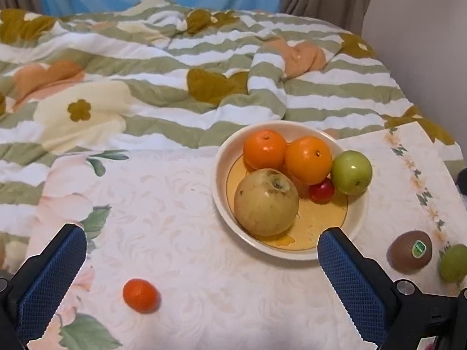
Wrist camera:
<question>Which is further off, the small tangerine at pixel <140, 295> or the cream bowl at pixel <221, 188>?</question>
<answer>the cream bowl</answer>
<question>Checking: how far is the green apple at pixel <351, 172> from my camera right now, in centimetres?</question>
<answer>28.4 centimetres</answer>
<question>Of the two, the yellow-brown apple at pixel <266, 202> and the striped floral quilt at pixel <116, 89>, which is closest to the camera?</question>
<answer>the yellow-brown apple</answer>
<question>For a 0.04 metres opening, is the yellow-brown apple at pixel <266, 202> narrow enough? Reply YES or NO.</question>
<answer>NO</answer>
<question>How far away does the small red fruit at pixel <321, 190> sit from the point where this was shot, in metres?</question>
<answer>0.314 metres</answer>
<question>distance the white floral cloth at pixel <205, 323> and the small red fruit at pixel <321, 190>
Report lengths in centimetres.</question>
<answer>20.3 centimetres</answer>
